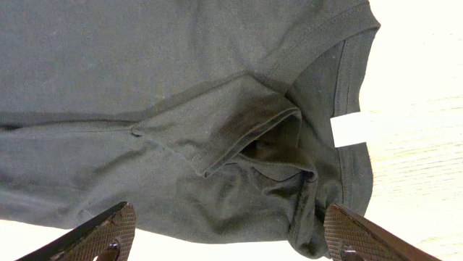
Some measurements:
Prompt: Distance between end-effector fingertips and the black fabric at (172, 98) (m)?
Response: 0.166 meters, roughly.

